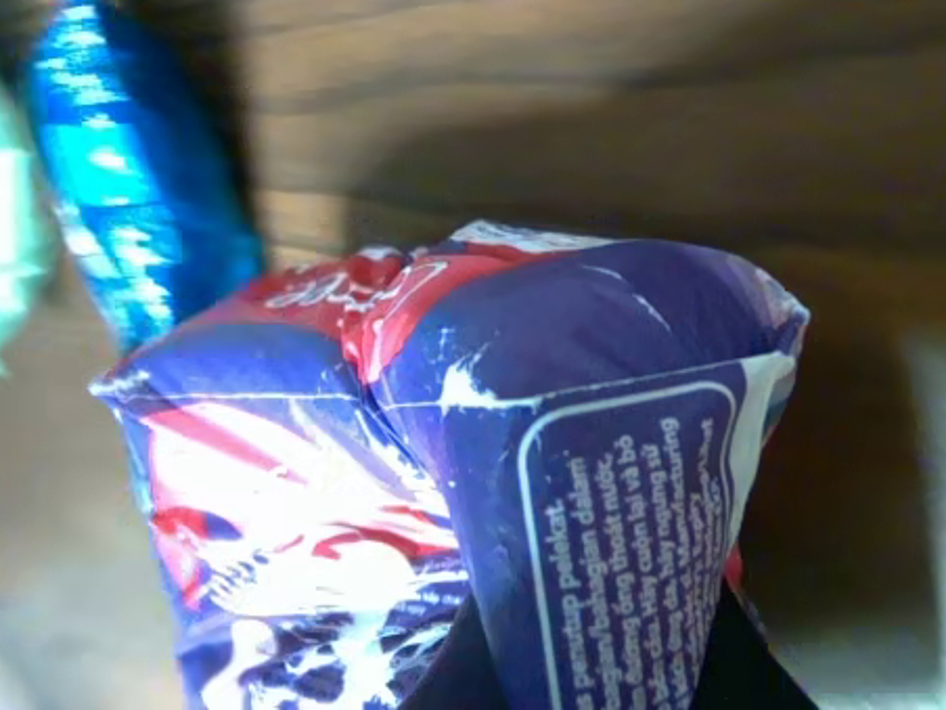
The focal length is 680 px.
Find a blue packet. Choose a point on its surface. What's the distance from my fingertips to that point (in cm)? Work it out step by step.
Where the fingertips would meet: pixel (576, 579), depth ≈ 9.5 cm
Blue packet: pixel (158, 235), depth ≈ 15.1 cm
Forward = object depth - fingertip depth = 15.1 - 9.5 = 5.6 cm
Right of the fingertips ≈ -9.4 cm
Down from the fingertips ≈ -5.6 cm
Distance = √(forward² + right² + down²) = √(5.6² + (-9.4)² + (-5.6)²) = 12.3 cm
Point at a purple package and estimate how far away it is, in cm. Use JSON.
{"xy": [534, 375], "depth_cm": 6.7}
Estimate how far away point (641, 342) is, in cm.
6.7
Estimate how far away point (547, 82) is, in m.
0.119
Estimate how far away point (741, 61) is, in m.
0.102
